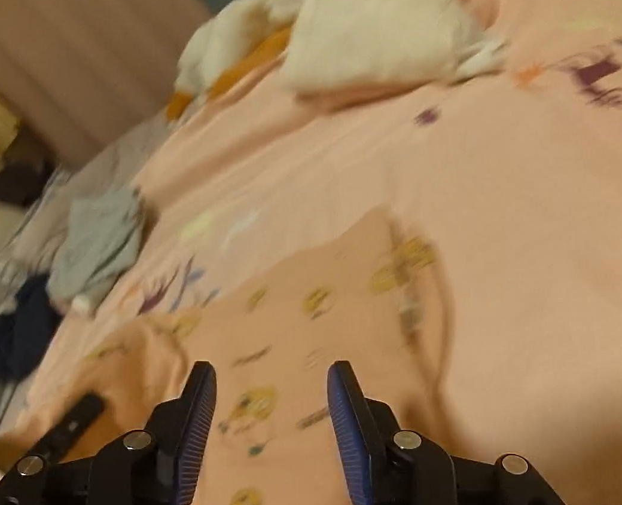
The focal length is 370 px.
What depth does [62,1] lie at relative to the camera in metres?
0.92

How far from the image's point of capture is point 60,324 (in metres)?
0.62

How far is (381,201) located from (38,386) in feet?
2.27

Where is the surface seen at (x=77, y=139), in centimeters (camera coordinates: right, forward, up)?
(-102.6, 134.7, 52.9)

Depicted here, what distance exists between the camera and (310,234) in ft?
1.12

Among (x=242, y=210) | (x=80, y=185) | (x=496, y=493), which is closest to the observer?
(x=496, y=493)

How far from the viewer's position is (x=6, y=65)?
1032mm

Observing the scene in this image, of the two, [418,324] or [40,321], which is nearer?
[418,324]

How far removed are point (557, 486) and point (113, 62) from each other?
159.5cm

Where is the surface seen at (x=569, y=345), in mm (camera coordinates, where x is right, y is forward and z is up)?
(130, 145, -43)

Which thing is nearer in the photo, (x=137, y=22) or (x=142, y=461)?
(x=142, y=461)

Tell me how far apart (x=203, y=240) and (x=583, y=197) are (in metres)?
0.43

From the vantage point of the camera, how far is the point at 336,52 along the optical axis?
0.42m

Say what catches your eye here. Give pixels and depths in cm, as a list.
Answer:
- garment (305,297): 26.8 cm

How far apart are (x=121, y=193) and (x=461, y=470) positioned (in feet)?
2.49

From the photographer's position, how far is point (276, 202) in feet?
1.39

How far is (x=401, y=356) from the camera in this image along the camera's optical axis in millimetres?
188

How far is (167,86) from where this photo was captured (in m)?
1.24
